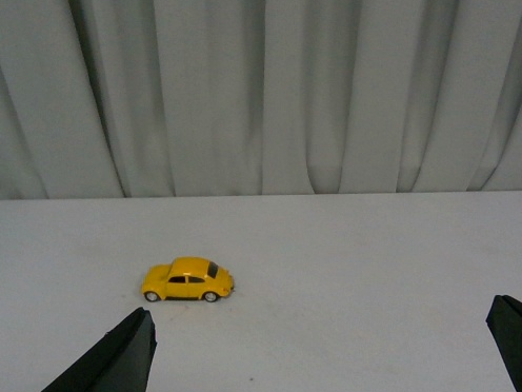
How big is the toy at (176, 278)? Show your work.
True span ≈ 9.9 cm
Edge pixels: (145, 278), (233, 280)
Apparent span = √((233 − 145)² + (280 − 278)²) = 88 px
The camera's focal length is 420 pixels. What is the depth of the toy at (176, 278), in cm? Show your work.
Depth = focal length × true span / apparent span = 420 × 9.9 / 88 = 47.2 cm
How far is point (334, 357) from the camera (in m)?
0.42
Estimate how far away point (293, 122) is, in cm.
59.5
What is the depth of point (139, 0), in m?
0.53
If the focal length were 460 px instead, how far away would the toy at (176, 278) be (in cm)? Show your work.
Depth = focal length × true span / apparent span = 460 × 9.9 / 88 = 51.8 cm
